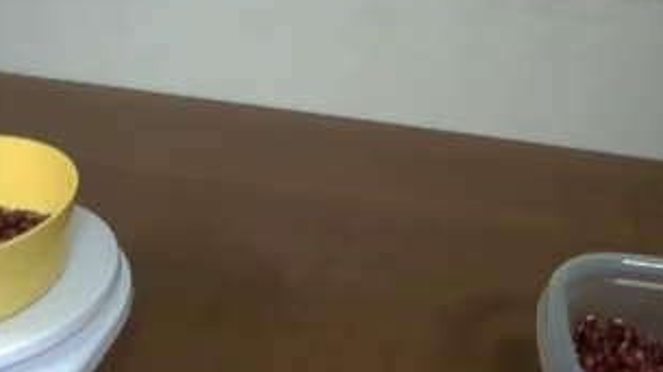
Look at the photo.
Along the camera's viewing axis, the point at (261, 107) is 65 cm out.
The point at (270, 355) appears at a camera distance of 36 cm.
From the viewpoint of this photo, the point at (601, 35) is 57 cm away.
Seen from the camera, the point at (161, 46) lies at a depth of 65 cm.
